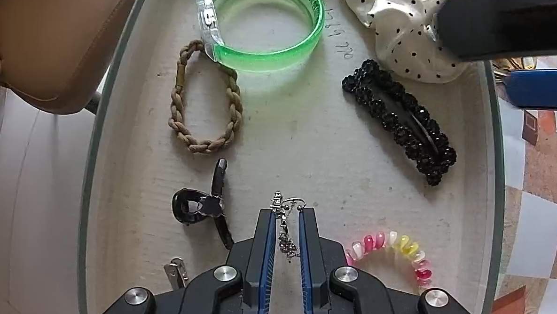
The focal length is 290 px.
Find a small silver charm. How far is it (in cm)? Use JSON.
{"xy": [286, 249], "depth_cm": 14.1}
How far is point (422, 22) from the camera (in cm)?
14.0
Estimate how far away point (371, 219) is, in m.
0.147
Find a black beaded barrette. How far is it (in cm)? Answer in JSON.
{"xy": [427, 147], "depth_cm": 15.0}
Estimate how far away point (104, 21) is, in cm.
31.0
